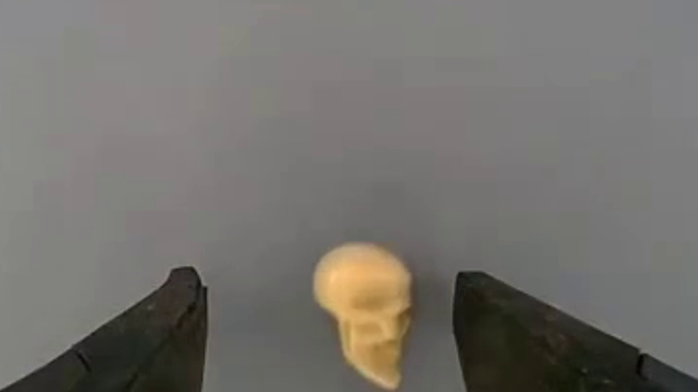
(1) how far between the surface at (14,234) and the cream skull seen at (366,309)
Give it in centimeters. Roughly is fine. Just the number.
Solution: 7
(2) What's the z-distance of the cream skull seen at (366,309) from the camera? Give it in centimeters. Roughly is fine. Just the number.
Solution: 11
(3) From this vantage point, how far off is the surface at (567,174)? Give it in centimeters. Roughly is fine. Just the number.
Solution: 12
